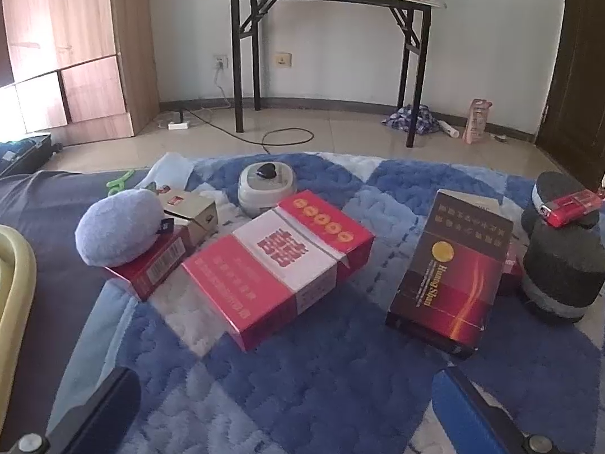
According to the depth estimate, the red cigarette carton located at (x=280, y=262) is 164 millimetres from the camera.
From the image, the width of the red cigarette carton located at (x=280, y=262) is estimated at 54 millimetres.
